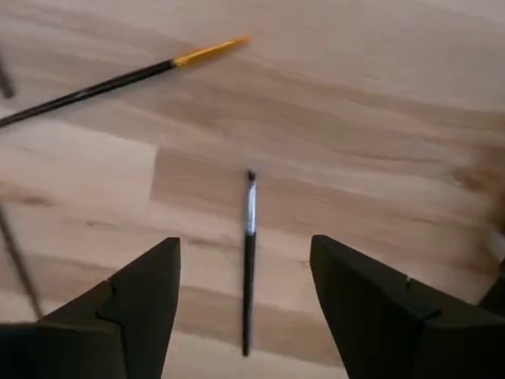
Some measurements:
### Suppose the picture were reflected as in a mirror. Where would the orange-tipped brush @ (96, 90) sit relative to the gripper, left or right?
Right

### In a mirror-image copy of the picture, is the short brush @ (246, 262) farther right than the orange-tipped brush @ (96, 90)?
No

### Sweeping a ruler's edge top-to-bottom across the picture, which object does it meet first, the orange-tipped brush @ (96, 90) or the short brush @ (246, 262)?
The orange-tipped brush

